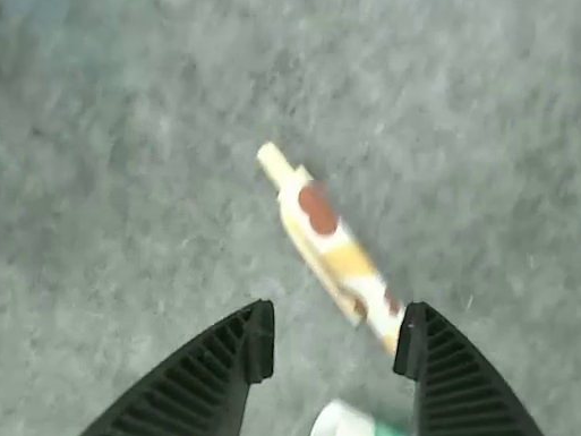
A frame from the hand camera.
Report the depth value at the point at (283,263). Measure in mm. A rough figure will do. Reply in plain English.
I'd estimate 163 mm.

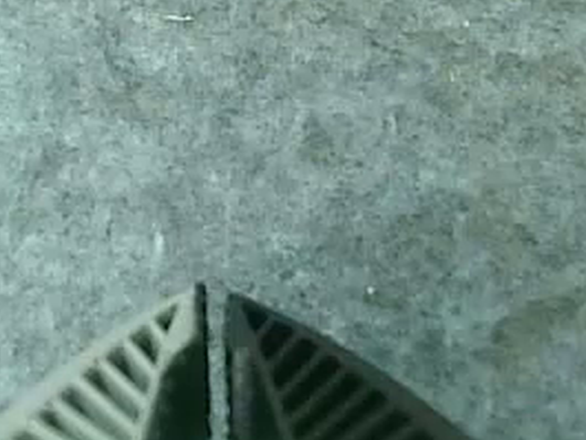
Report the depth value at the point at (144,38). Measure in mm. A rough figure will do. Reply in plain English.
I'd estimate 172 mm.

